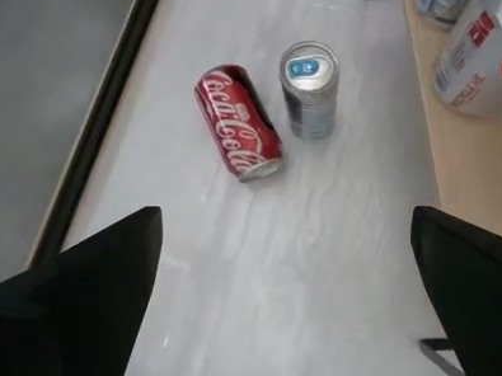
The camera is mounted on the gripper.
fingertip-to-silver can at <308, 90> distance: 257 millimetres.
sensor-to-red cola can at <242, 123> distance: 426 millimetres.
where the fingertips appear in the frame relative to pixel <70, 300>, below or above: Above.
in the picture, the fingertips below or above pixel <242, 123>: Below.
